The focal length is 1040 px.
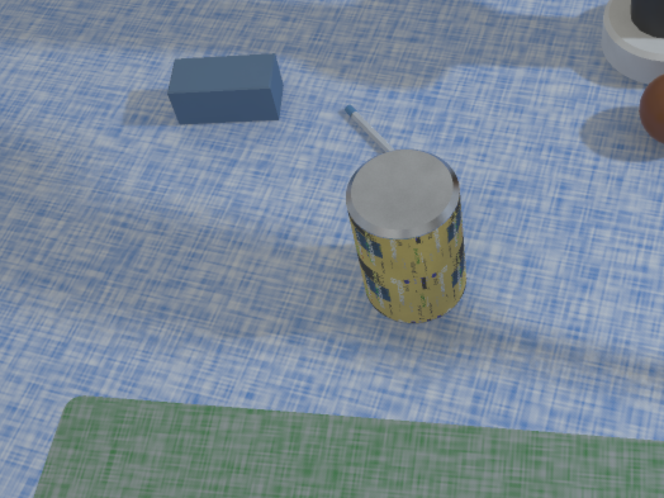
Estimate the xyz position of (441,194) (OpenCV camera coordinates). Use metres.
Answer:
(0.070, -0.035, 0.660)

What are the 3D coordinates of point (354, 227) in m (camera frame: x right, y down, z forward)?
(0.014, -0.014, 0.673)

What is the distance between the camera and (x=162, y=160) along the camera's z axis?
2.832ft

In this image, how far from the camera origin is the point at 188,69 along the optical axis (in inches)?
34.01

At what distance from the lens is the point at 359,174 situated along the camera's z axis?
2.230ft

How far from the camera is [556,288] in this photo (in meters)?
0.736

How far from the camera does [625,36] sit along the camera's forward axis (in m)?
0.821

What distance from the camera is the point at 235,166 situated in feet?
2.781

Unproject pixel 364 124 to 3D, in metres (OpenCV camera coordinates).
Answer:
(0.026, -0.101, 0.844)

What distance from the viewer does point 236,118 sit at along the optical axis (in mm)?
871

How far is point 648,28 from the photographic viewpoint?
2.669 ft

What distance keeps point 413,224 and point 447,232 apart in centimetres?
2.7

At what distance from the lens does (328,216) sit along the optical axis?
2.637 ft
